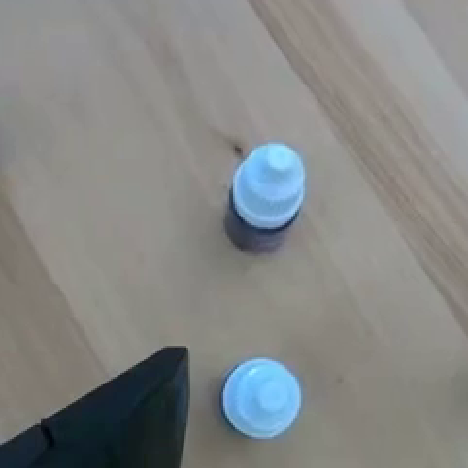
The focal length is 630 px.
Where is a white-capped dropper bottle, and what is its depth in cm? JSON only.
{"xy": [270, 175], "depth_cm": 14.2}
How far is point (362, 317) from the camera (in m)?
0.18
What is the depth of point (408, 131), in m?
0.20
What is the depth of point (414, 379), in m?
0.18
